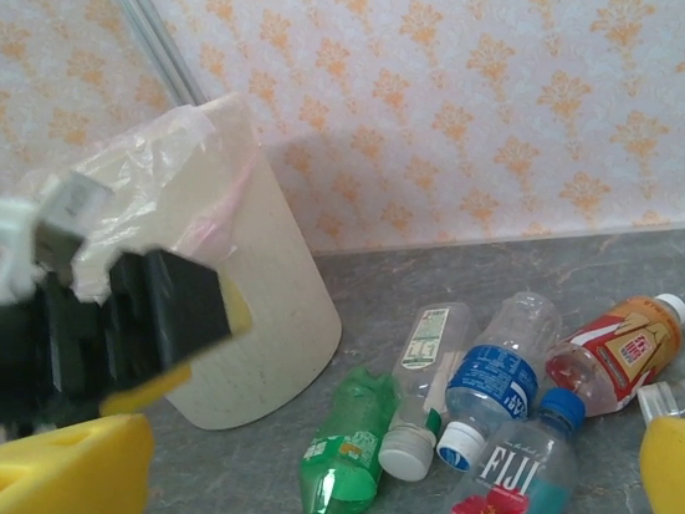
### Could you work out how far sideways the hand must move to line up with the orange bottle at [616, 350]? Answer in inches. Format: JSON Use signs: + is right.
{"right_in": 6.1}

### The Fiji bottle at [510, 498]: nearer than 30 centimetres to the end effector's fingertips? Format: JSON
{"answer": true}

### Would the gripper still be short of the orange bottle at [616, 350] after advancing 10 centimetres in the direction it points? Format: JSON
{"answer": true}

